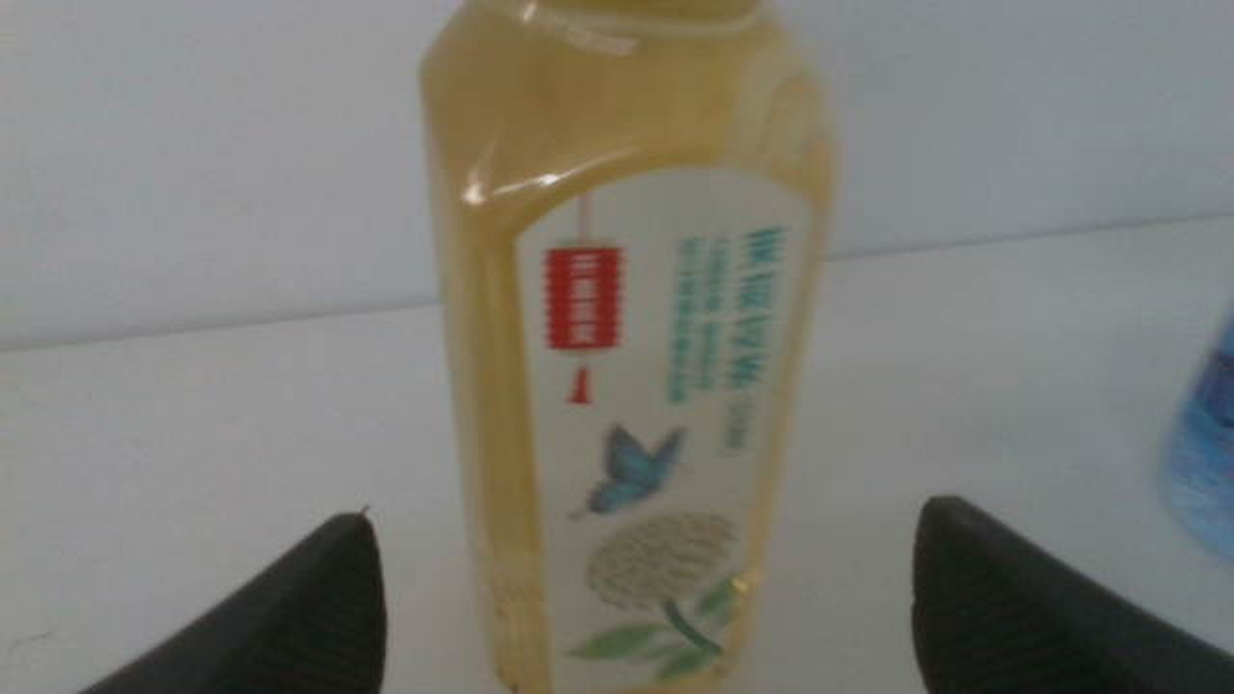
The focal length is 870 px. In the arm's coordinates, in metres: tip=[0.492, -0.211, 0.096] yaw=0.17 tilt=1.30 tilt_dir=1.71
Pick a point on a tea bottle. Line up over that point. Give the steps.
Tea bottle: pixel (637, 367)
Going straight down, the gripper lands: below the image
Error right in the image ≈ -0.002 m
Error up in the image ≈ 0.028 m
Image right, in the arm's axes = (cos(yaw), sin(yaw)) = (cos(0.17), sin(0.17)) = (0.986, 0.169)
Image up, in the arm's axes = (-sin(yaw), cos(yaw)) = (-0.169, 0.986)
Move = error right × image right + error up × image up = -0.002 × (0.986, 0.169) + 0.028 × (-0.169, 0.986) = (-0.007, 0.027) m
Target = tip + move = (0.492, -0.211) + (-0.007, 0.027) = (0.485, -0.184) m
Length of the move = √((-0.007)² + 0.027²) = 0.028 m
Already lined up (within 0.02 m)? 0.028 ≥ 0.02, so no
